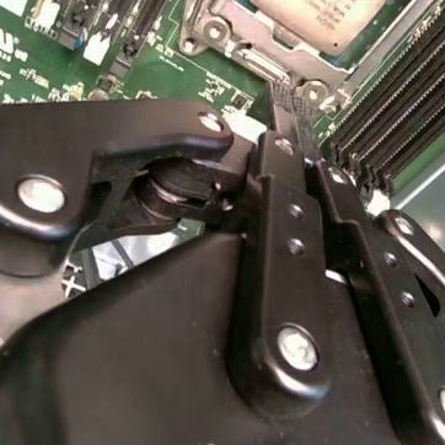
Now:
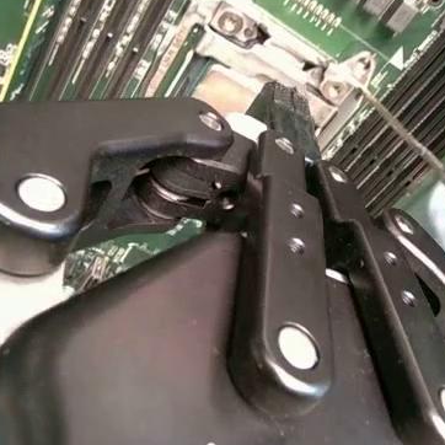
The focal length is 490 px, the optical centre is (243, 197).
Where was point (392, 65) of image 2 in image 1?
out of view
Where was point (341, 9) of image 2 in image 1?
out of view
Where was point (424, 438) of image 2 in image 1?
on the gripper
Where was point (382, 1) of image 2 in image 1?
out of view
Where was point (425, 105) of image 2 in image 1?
out of view
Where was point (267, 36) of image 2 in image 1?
out of view
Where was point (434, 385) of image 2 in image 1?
on the gripper
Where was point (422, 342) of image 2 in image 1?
on the gripper
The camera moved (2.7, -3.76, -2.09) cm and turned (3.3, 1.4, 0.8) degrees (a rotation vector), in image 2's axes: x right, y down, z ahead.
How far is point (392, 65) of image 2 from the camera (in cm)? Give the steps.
In image 1: out of view, so can't triangulate
Estimated depth ≈ 18.7 cm
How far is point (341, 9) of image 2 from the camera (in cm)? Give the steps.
In image 1: out of view, so can't triangulate
Estimated depth ≈ 17.5 cm
